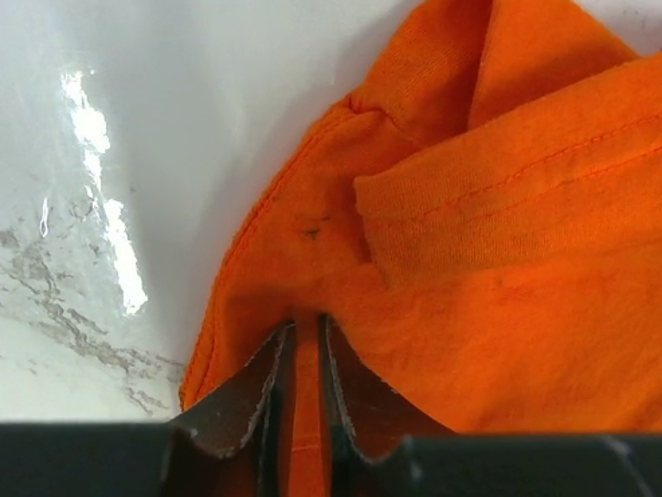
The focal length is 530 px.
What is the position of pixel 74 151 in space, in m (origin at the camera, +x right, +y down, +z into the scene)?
(-0.056, -0.021, 0.113)

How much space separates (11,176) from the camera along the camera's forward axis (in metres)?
0.112

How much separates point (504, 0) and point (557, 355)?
11.9 cm

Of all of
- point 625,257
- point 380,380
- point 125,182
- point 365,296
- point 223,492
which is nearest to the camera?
point 223,492

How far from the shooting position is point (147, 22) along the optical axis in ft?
0.346

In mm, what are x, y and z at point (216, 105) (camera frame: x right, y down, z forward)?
(-25, -32, 117)

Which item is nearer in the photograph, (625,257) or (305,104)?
(305,104)

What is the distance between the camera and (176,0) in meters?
0.105

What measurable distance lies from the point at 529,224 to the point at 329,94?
2.10 inches

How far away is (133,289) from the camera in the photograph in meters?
0.133

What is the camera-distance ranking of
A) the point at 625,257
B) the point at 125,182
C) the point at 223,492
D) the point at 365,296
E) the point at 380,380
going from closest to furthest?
1. the point at 223,492
2. the point at 380,380
3. the point at 125,182
4. the point at 365,296
5. the point at 625,257

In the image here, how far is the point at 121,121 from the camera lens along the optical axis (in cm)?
11.3

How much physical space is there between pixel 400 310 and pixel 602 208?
5.8 centimetres

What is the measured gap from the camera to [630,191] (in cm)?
11.8

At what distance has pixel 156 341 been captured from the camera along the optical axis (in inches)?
5.57

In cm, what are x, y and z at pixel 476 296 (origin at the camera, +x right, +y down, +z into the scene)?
(4.2, 1.4, 15.6)

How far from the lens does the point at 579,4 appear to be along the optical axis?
0.127 meters

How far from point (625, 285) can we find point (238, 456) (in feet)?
0.501

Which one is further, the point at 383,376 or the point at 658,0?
the point at 383,376

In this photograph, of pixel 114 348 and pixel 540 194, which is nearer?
pixel 540 194

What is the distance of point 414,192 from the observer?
0.113 metres

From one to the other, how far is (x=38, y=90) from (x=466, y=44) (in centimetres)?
9.1

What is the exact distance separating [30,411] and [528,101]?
5.97 inches
